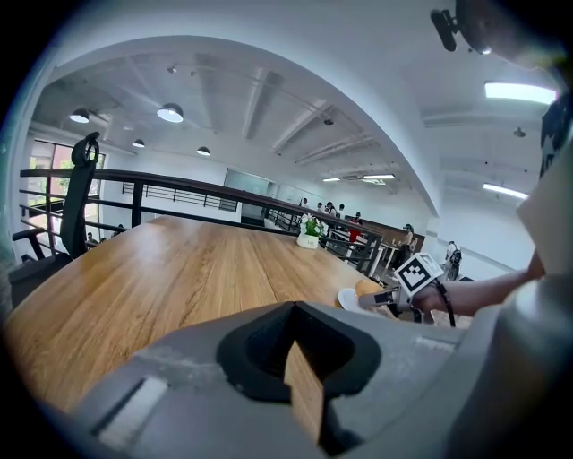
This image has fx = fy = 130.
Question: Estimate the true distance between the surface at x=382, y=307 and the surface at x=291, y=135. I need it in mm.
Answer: 5413

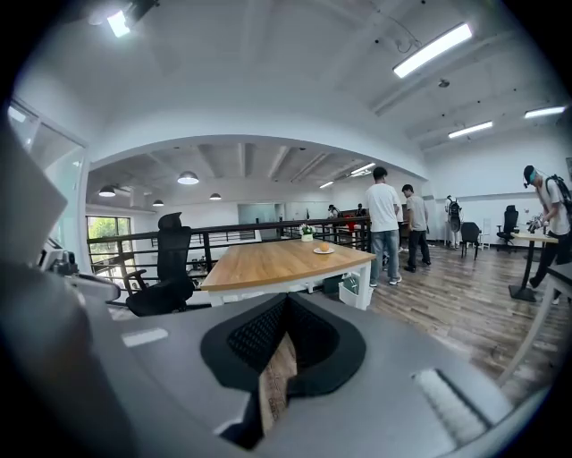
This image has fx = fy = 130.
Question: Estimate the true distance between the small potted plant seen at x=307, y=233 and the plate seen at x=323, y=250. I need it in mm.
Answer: 494

